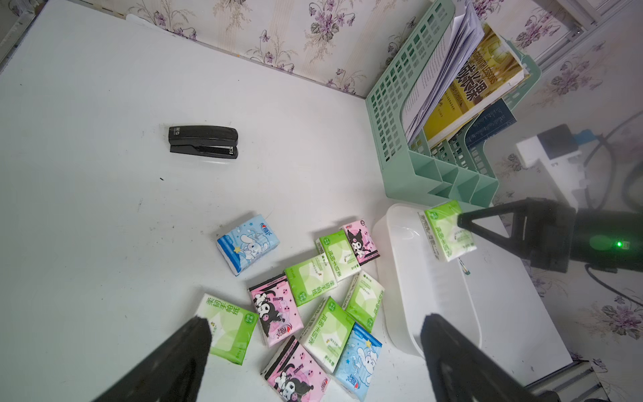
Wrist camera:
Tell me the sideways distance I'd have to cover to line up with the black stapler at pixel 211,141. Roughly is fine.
7 in to the left

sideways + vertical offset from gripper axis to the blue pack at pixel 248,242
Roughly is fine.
4 in to the left; 4 in down

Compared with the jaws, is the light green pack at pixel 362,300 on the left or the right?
right

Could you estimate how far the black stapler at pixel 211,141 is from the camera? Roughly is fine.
14 in

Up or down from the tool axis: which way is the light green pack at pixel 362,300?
down

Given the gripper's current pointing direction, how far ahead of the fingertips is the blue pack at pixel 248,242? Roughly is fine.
8 in

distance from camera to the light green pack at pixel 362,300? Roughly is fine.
14 in

